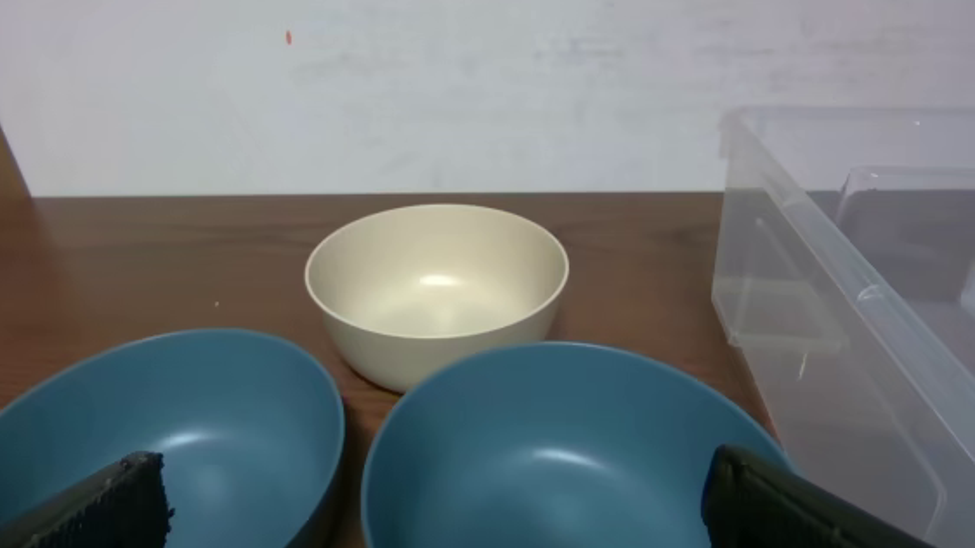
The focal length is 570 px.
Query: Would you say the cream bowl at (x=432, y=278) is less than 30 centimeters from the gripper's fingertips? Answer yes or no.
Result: No
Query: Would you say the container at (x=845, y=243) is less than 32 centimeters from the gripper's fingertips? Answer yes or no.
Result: Yes
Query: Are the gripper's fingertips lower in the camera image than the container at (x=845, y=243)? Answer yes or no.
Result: Yes
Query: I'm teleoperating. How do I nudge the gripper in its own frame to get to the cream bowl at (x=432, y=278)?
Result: Right by 0.7 centimeters; down by 12.6 centimeters; forward by 33.5 centimeters
